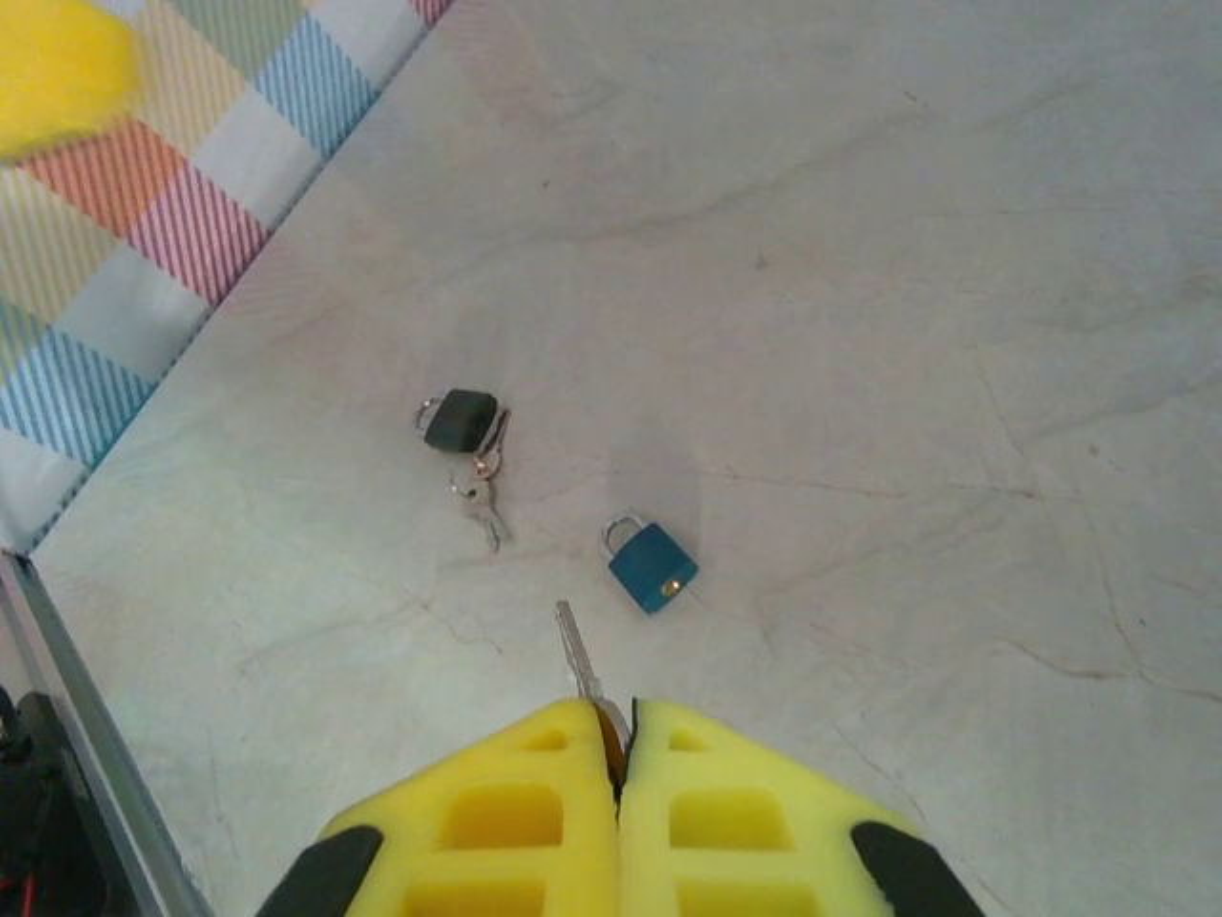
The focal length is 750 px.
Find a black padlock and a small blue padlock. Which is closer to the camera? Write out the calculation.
Black padlock: at (461, 423), depth ≈ 35.7 cm
Small blue padlock: at (650, 562), depth ≈ 26.6 cm
Depths: 26.6 < 35.7
Answer: small blue padlock
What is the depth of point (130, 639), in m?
0.443
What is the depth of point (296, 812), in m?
0.309
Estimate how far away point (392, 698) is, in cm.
31.3
